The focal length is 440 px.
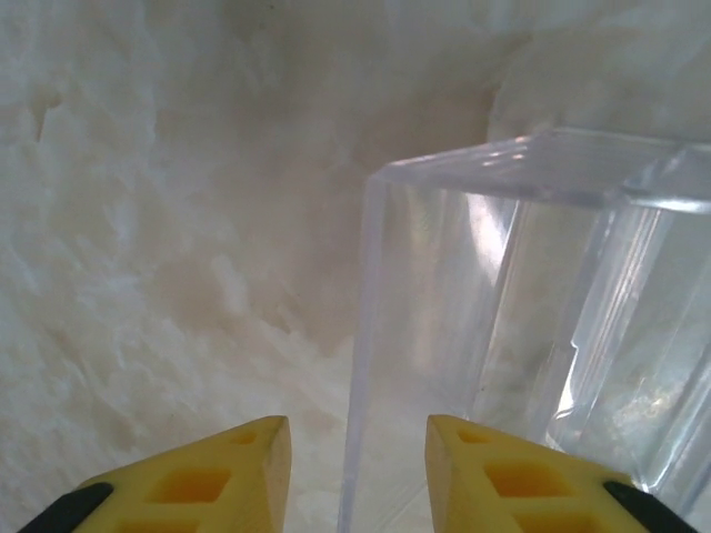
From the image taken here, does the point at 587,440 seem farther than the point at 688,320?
Yes

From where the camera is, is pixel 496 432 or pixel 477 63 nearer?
pixel 496 432

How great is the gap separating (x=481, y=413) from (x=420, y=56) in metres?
0.114

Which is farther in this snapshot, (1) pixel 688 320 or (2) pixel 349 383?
(2) pixel 349 383

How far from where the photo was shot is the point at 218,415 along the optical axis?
21.1cm

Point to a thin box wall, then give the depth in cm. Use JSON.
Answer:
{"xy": [372, 334], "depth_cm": 15.5}

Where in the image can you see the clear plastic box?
(522, 279)

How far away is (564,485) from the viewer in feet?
0.209

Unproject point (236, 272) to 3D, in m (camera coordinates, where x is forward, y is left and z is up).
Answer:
(0.170, 0.046, -0.001)

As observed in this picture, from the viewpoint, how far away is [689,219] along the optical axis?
103 millimetres

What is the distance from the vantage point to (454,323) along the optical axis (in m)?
0.139

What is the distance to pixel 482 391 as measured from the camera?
0.145 meters

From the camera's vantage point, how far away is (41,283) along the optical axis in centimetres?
23.0

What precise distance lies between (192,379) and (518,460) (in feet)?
0.572

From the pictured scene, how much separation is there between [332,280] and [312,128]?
51 mm

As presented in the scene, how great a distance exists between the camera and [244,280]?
16.9cm

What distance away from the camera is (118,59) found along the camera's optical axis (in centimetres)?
15.3

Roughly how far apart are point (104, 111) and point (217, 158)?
5.3cm

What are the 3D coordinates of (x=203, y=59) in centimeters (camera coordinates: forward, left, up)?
(13.9, 4.9, 6.8)
